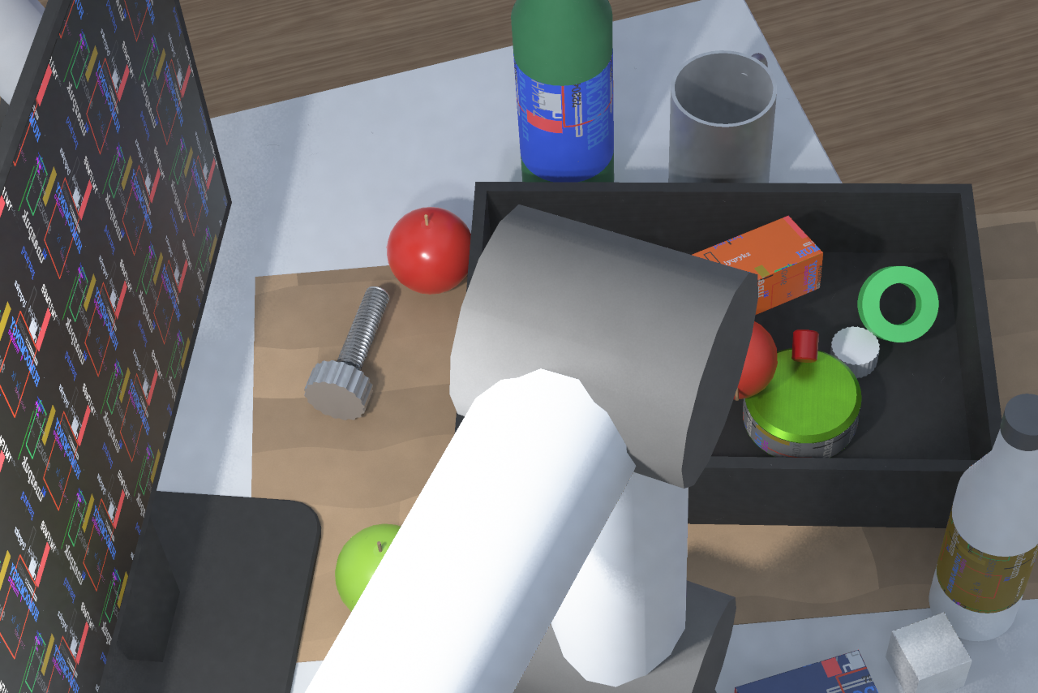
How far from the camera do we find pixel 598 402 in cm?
80.8

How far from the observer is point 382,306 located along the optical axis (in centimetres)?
143.5

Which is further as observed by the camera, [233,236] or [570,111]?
[233,236]

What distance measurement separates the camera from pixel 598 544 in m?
0.936

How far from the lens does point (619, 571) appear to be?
958mm

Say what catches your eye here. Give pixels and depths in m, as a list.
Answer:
- cap (856,350): 1.397 m

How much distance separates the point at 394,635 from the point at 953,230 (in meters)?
0.799

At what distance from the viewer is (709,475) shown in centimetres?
128.4

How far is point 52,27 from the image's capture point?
0.975 metres

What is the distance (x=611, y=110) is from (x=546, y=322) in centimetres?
67.3

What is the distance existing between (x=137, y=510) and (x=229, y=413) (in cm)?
25.3

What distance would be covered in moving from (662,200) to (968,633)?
0.403 m

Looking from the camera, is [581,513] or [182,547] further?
[182,547]

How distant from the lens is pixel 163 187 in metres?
1.183

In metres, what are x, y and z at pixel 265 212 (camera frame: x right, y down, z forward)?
(-0.209, -0.111, 1.535)

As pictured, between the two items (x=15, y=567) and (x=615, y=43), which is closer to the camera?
(x=15, y=567)

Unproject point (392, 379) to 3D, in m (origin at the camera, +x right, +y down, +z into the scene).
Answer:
(-0.097, 0.025, 1.426)

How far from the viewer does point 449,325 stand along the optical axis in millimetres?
1454
